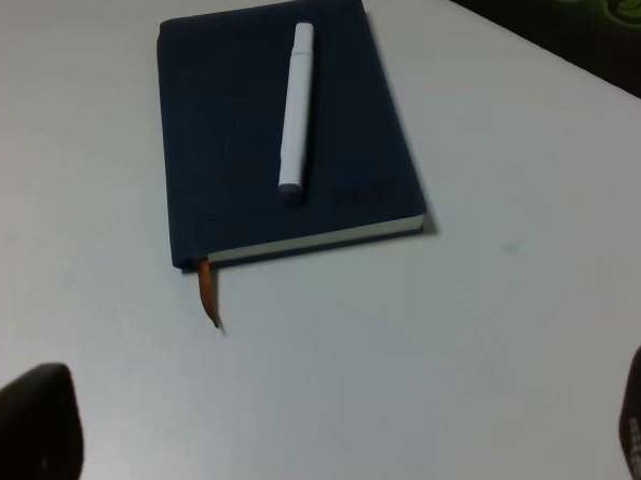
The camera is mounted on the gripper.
The range from the camera to the spot at x=419, y=60 is 487mm.
The distance between the lens and the spot at x=93, y=240 is 415mm.
From the spot at x=93, y=240 to the spot at x=460, y=204 it is 233mm.
The estimated depth of the spot at x=93, y=215 from the camera is 425mm.
Behind the spot at x=201, y=317, at a greater camera distance, sits the spot at x=112, y=77, by 106mm.
The camera is separated from the spot at x=460, y=204 by 418mm.
